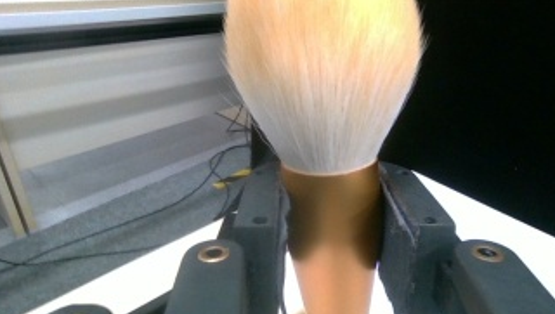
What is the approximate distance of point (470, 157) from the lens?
30.12 inches

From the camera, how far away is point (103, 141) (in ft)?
4.57

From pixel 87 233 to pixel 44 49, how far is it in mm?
768

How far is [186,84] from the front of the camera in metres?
1.57

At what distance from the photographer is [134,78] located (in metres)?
1.39

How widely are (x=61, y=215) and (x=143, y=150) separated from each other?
542 mm

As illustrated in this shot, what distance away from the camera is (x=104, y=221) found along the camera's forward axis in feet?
4.63

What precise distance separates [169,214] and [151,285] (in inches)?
46.17

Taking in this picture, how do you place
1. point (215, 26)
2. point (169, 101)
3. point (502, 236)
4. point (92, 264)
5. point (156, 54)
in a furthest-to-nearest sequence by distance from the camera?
point (169, 101), point (156, 54), point (92, 264), point (215, 26), point (502, 236)

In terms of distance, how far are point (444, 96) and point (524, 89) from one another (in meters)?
0.14

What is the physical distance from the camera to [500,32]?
0.66 metres

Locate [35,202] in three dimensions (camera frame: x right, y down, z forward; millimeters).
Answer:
(-921, 173, 1462)

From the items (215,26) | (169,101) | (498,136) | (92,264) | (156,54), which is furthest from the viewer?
(169,101)

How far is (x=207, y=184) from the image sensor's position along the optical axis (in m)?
1.67

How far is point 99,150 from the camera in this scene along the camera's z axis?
1.83 meters

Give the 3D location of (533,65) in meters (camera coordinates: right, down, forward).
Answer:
(0.449, -0.161, 0.642)

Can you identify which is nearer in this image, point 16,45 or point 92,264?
point 16,45

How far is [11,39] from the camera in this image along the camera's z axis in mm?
745

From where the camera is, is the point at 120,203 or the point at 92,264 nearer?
the point at 92,264

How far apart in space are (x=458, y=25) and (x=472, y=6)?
0.04 meters

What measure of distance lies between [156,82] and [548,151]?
1.27 meters

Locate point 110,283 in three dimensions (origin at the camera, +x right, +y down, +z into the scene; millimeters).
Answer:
(-153, 117, 347)

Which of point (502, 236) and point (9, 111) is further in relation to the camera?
point (9, 111)
